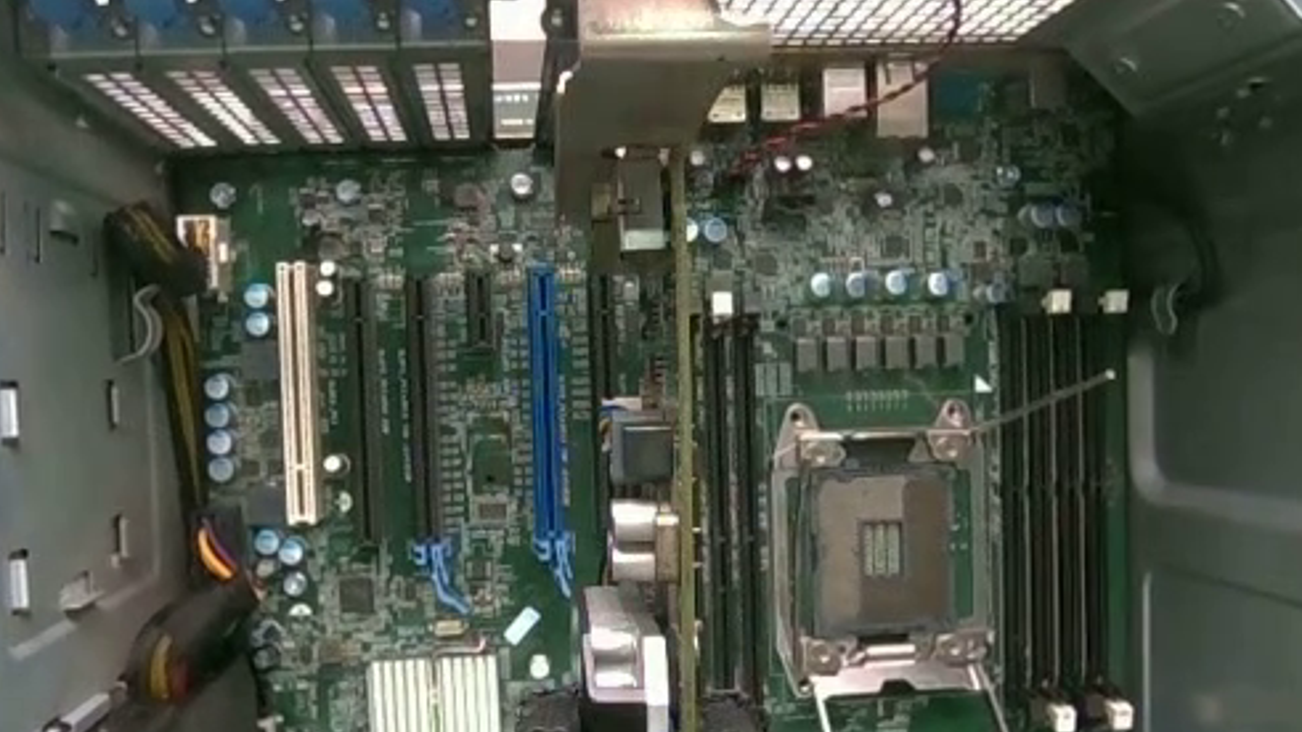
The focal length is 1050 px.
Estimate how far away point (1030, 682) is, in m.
0.368
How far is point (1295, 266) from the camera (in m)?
0.293
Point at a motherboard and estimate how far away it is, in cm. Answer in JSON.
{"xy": [444, 399], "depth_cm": 35.5}
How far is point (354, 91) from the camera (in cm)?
28.1
